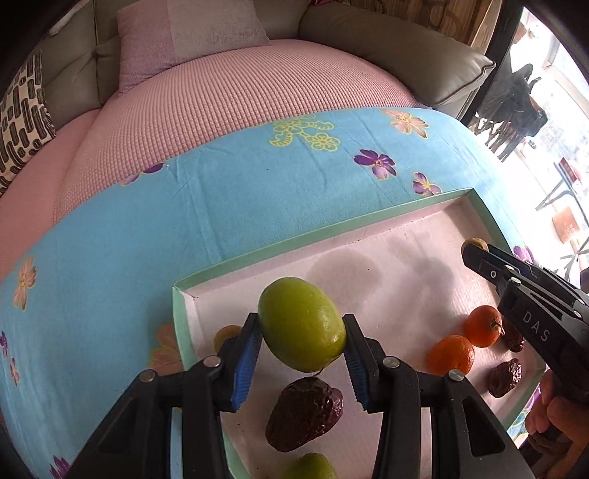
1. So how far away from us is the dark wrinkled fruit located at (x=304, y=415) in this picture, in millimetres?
100 millimetres
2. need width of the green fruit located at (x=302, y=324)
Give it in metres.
0.048 metres
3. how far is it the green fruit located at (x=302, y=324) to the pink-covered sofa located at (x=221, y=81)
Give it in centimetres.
39.9 centimetres
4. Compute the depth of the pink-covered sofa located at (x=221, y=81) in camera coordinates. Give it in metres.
0.277 metres
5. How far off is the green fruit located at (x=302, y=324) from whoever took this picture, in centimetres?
9.4 centimetres
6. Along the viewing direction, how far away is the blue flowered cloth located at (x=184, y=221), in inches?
7.0 inches
